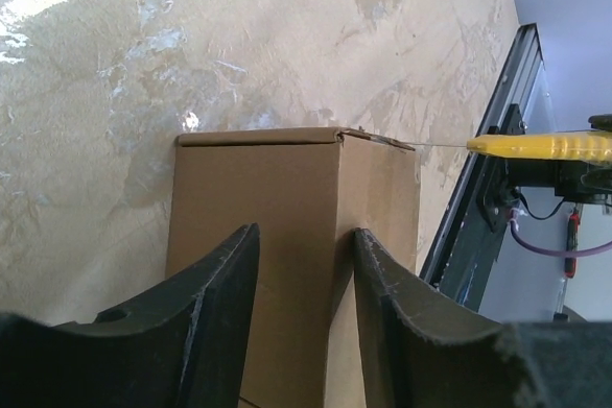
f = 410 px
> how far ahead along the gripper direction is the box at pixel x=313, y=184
10 mm
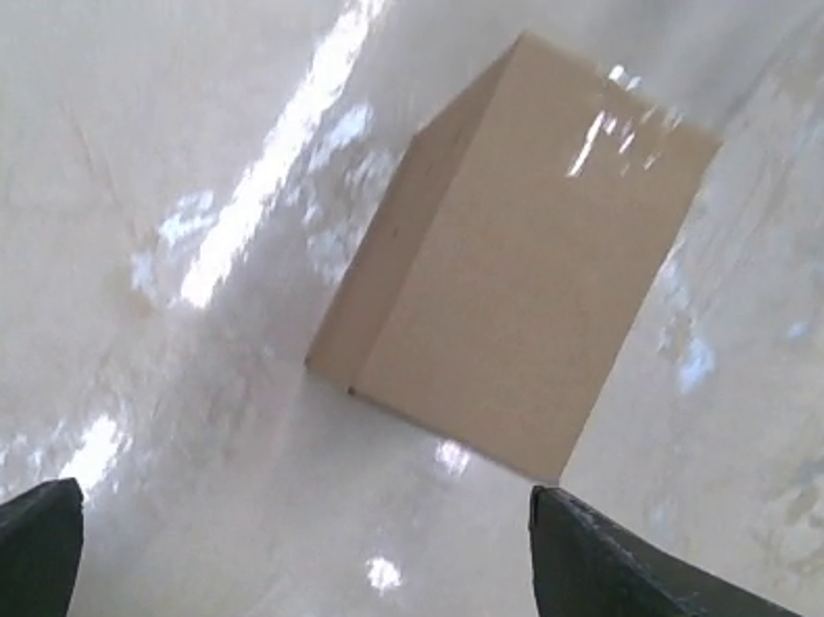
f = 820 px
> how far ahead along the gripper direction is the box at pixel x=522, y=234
79 mm
